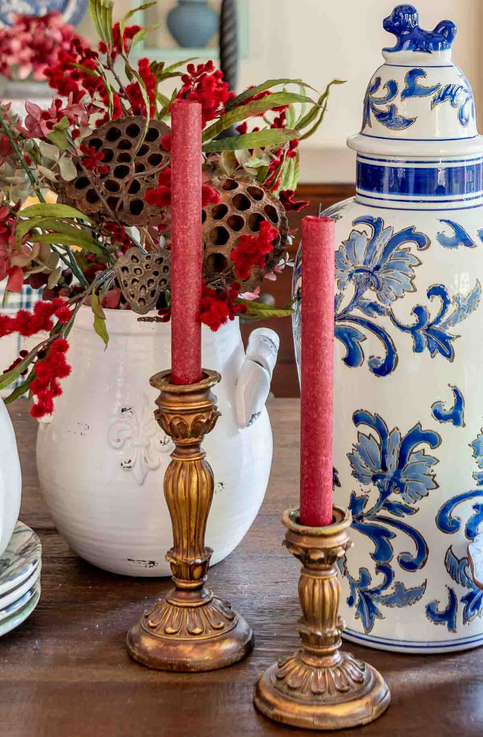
Query: What's the depth to the pitcher handle at column 256, row 375?
Result: 130.1 cm
Query: Confirm or deny: the pitcher handle at column 256, row 375 is wider than 5 cm. Write 1 for yes and 0 for no.
Result: 0
Query: Whats the length of the tall red candle at column 318, row 370
Result: 22.1 cm
